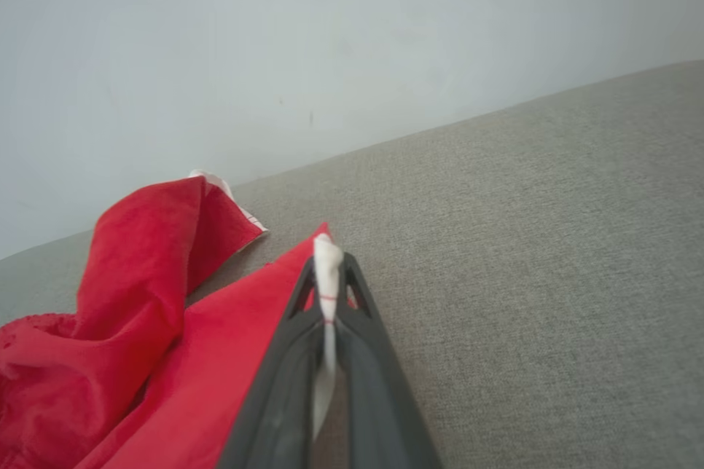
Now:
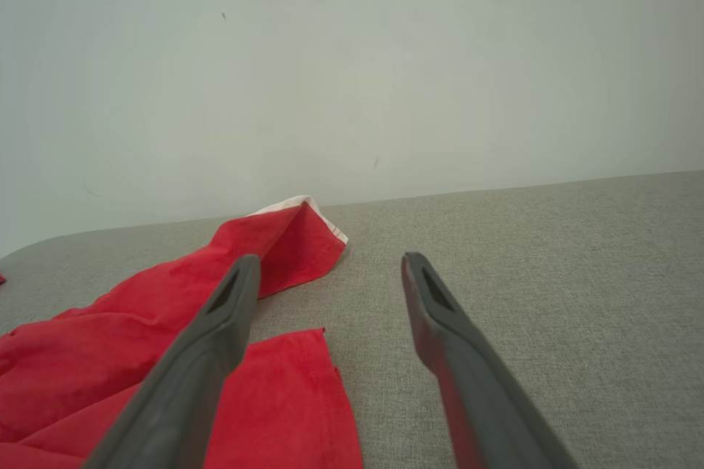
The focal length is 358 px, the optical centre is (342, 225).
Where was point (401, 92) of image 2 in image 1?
[317, 33]
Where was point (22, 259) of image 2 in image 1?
out of view
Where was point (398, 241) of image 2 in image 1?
[318, 213]
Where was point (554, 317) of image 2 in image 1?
[473, 283]
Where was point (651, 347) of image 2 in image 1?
[580, 306]
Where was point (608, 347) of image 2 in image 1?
[530, 314]
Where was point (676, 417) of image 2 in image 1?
[605, 397]
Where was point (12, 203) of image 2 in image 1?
out of view
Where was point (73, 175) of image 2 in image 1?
[1, 191]
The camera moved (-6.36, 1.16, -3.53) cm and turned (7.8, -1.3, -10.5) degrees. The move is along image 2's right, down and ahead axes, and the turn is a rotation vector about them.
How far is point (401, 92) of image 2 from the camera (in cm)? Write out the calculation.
Match in image 1: (317, 33)
Lens distortion: small
Without the rotation = (317, 33) rotated by (-7.8, 1.3, 10.5) degrees = (355, 91)
Disparity in x = 355 - 401 = -46 px
Pixels from centre = 355 - 342 = 13 px
Depth = (focal length · move right - pixels from centre · move ahead) / disparity = (358 · (-6.36) - 13 · (-3.53)) / (-46) = (-2276.88 - (-45.89)) / (-46) = -2230.99 / (-46) = 48.5 cm
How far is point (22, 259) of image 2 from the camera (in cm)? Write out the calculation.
Match in image 1: out of view, so can't triangulate
Estimated depth ≈ 47.0 cm
